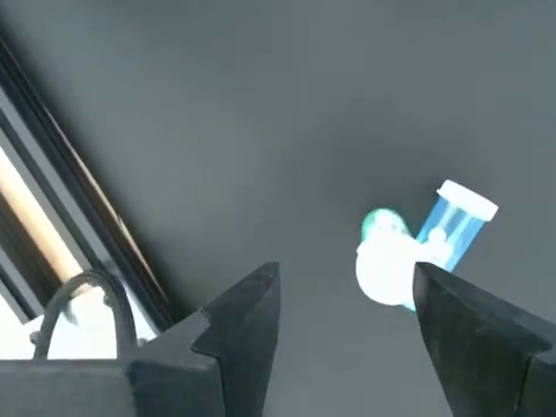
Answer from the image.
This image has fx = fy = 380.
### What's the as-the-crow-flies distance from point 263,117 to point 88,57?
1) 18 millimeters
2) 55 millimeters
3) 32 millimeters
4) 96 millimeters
4) 96 millimeters

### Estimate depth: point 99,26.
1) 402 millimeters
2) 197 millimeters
2) 197 millimeters

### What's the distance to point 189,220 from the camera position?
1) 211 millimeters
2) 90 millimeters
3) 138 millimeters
1) 211 millimeters

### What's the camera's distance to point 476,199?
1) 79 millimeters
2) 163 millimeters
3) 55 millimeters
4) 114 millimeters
2) 163 millimeters

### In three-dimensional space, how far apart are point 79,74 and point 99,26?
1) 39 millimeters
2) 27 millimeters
2) 27 millimeters

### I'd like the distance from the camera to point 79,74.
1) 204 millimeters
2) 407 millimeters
1) 204 millimeters

